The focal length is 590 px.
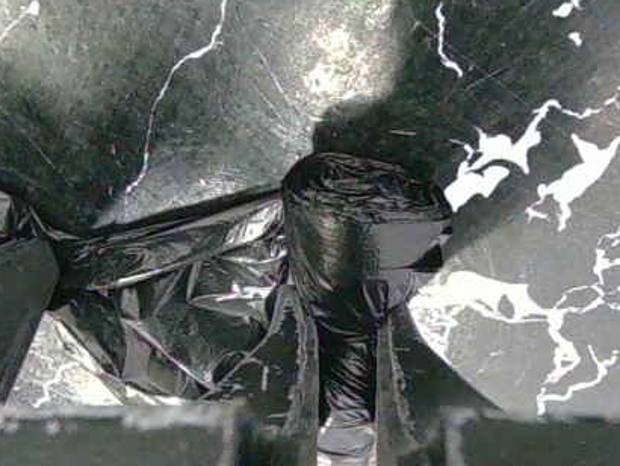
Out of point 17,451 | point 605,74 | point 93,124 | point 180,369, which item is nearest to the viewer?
point 17,451

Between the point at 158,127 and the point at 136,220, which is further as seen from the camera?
the point at 136,220

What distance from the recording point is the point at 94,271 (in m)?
0.162

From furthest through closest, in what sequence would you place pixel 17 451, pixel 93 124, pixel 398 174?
pixel 93 124, pixel 398 174, pixel 17 451

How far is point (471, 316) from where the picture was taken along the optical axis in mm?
146

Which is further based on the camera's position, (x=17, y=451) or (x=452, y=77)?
(x=452, y=77)

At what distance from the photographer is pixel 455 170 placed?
4.73 inches

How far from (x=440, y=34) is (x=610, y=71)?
0.030 meters

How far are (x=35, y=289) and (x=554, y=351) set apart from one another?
0.134 metres

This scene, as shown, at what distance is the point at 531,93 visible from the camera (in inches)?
4.12

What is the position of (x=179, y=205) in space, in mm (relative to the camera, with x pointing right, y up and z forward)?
(-32, 7, 150)

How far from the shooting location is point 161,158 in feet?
0.465

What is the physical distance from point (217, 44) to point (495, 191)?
63mm

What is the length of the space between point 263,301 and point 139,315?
1.38 inches

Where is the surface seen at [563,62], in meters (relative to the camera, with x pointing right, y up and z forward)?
(0.044, 0.030, 0.099)

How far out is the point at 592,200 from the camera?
0.115 meters

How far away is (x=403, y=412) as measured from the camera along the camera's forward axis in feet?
0.246

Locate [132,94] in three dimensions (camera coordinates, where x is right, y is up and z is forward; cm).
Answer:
(-3.8, 3.0, 13.2)

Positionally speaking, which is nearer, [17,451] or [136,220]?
[17,451]

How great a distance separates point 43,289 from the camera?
0.525 ft

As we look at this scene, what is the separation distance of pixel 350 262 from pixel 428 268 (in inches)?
0.67

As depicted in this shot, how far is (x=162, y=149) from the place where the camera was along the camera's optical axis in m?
0.139

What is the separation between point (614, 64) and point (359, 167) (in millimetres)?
51
